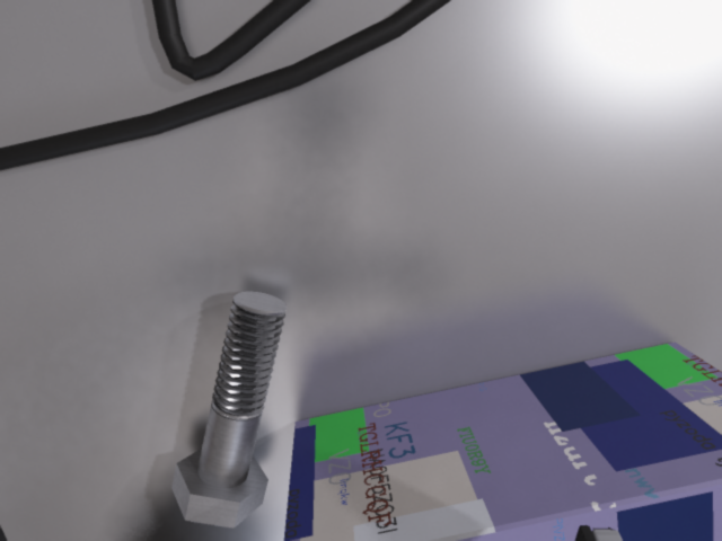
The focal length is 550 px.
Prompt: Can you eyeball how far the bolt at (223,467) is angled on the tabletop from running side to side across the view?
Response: Roughly 75°.

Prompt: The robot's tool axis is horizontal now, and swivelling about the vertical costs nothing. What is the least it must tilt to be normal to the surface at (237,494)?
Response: Roughly 0°.

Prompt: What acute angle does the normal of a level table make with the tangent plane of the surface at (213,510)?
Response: Roughly 90°.

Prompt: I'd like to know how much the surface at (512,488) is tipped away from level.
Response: Roughly 90°.

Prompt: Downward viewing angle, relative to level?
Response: Roughly 74°.

